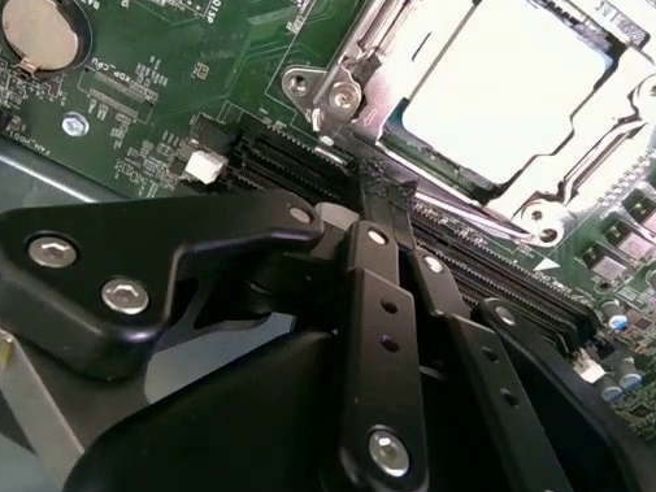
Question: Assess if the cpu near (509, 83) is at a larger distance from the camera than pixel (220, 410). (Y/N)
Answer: Y

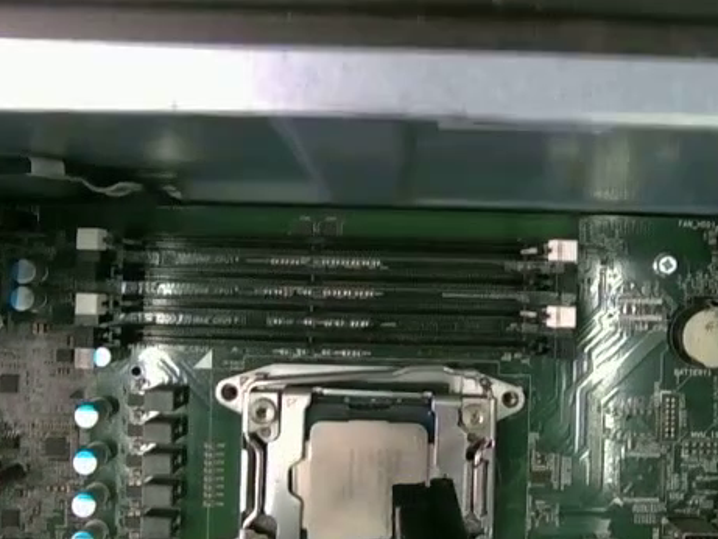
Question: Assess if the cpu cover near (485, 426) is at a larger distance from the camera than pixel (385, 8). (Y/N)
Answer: Y

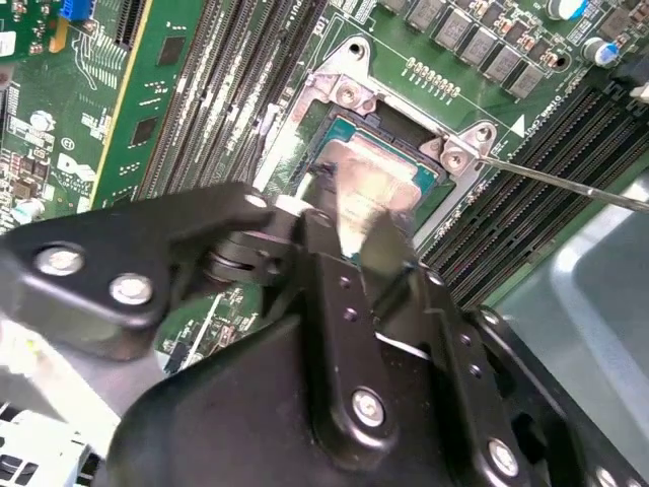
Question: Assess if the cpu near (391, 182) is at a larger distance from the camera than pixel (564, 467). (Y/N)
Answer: Y

